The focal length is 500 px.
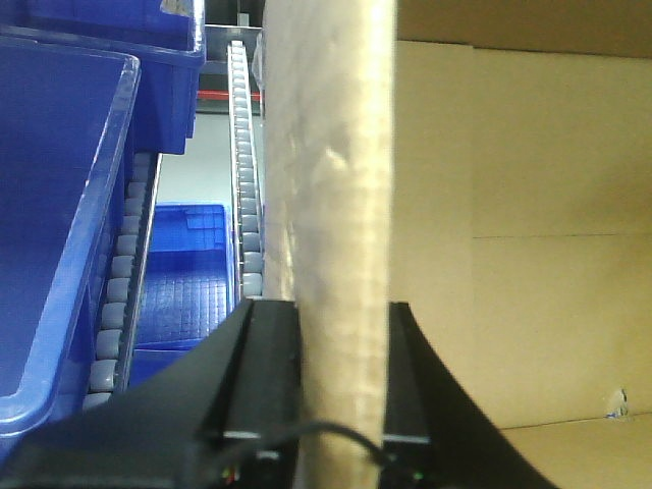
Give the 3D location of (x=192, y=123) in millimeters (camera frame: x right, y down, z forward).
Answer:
(-184, -146, 754)

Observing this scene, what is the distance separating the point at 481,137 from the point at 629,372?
8.00 inches

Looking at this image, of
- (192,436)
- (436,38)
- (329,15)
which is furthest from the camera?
(436,38)

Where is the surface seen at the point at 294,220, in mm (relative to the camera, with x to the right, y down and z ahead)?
(-5, 0, 121)

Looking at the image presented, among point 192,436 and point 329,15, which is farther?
point 329,15

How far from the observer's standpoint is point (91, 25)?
0.778 m

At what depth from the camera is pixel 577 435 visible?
344mm

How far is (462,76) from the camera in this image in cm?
32.1

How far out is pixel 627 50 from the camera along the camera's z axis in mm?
340

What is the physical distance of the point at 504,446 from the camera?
0.239 ft

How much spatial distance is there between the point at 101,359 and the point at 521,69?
0.464 meters

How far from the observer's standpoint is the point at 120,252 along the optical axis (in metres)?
0.607

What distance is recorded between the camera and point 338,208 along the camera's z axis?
8.0cm

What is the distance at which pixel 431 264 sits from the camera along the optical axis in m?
0.326

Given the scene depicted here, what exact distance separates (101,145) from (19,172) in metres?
0.252

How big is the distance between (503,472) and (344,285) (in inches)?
1.30

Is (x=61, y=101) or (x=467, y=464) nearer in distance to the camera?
(x=467, y=464)

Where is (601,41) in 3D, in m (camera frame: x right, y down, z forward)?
(0.184, -0.116, 0.328)

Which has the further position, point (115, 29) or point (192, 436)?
point (115, 29)

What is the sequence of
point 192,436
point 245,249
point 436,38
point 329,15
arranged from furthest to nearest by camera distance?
point 245,249 → point 436,38 → point 329,15 → point 192,436

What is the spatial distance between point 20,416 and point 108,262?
28.4cm

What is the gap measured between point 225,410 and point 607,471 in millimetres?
326

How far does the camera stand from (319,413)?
0.082 meters
